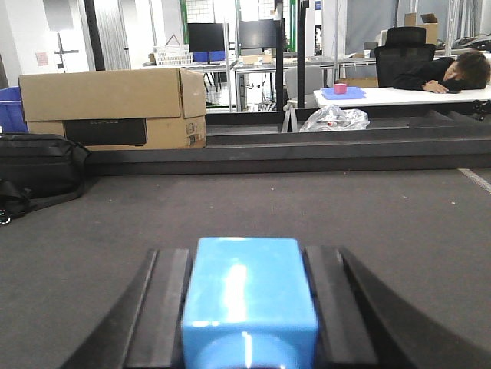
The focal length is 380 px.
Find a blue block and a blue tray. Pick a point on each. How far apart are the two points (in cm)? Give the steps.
Blue block: pixel (249, 317), depth ≈ 8.0 cm
Blue tray: pixel (354, 92), depth ≈ 227.3 cm
Difference in the image plane ≈ 82.4 cm
Depth difference = 227.3 − 8.0 = 219.3 cm
Distance = √(difference in the image plane² + depth difference²) = √(82.4² + 219.3²) = 234.3 cm
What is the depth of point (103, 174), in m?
1.092
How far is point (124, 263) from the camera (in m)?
0.669
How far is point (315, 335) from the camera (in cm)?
7.8
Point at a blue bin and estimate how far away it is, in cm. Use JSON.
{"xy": [12, 122], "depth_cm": 169.0}
